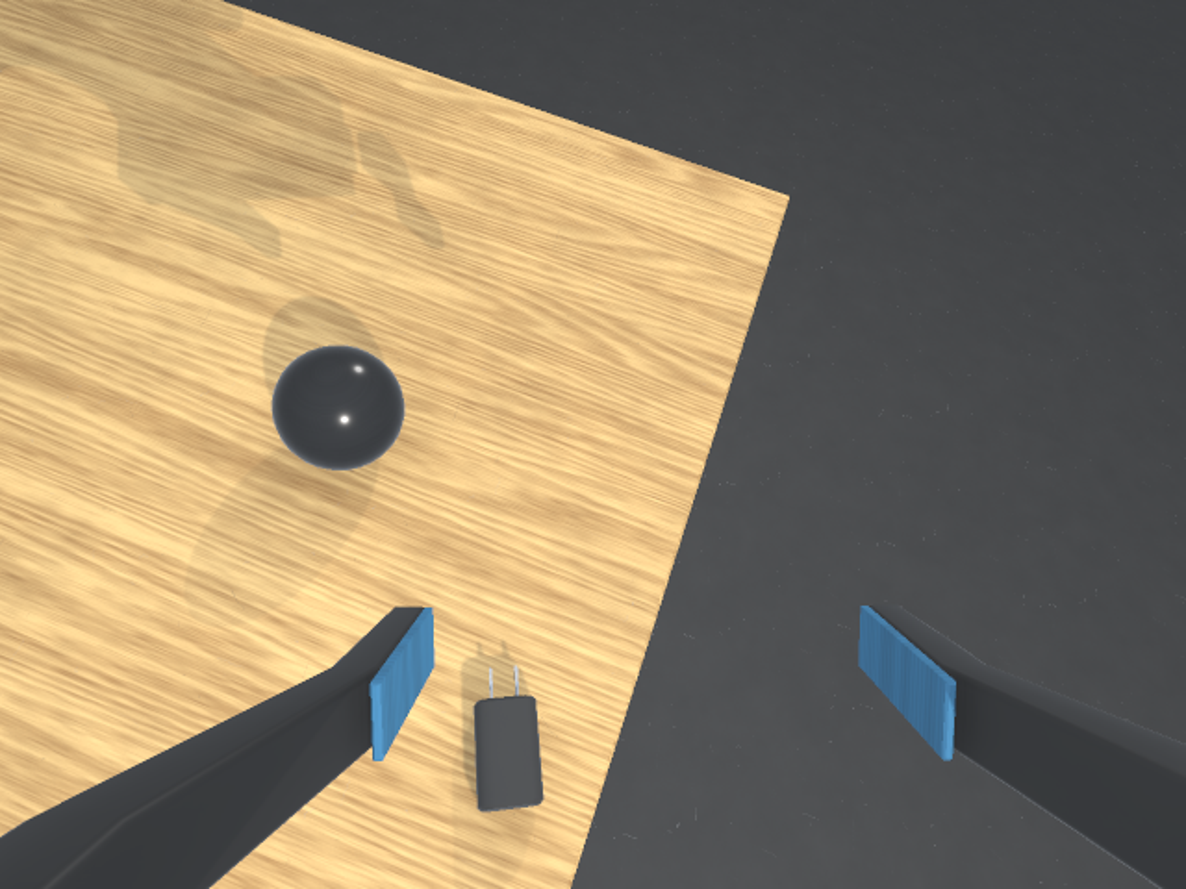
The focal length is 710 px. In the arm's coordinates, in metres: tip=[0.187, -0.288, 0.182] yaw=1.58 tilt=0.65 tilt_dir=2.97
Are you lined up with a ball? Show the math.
Ball: pixel (338, 408)
Going straight down, the gripper lands at: (553, 769)
Offset right in the image: about -0.121 m
Offset up in the image: about 0.159 m
Image right, in the arm's axes = (cos(yaw), sin(yaw)) = (cos(1.58), sin(1.58)) = (-0.009, 1.000)
Image up, in the arm's axes = (-sin(yaw), cos(yaw)) = (-1.000, -0.009)
Move = offset right * image right + offset up * image up = -0.121 * (-0.009, 1.000) + 0.159 * (-1.000, -0.009) = (-0.158, -0.122) m
Goal = tip + move = (0.187, -0.288) + (-0.158, -0.122) = (0.029, -0.410) m
Length of the move = sqrt((-0.158)^2 + (-0.122)^2) = 0.200 m
Lined up (within 0.02 m)? 0.200 >= 0.02, so no
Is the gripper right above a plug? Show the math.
Plug: pixel (506, 751)
Going straight down, the gripper lands at: (553, 769)
Offset right in the image: about -0.023 m
Offset up in the image: about 0.005 m
Image right, in the arm's axes = (cos(yaw), sin(yaw)) = (cos(1.58), sin(1.58)) = (-0.009, 1.000)
Image up, in the arm's axes = (-sin(yaw), cos(yaw)) = (-1.000, -0.009)
Move = offset right * image right + offset up * image up = -0.023 * (-0.009, 1.000) + 0.005 * (-1.000, -0.009) = (-0.005, -0.023) m
Goal = tip + move = (0.187, -0.288) + (-0.005, -0.023) = (0.182, -0.311) m
Length of the move = sqrt((-0.005)^2 + (-0.023)^2) = 0.024 m
Lined up (within 0.02 m)? 0.024 >= 0.02, so no
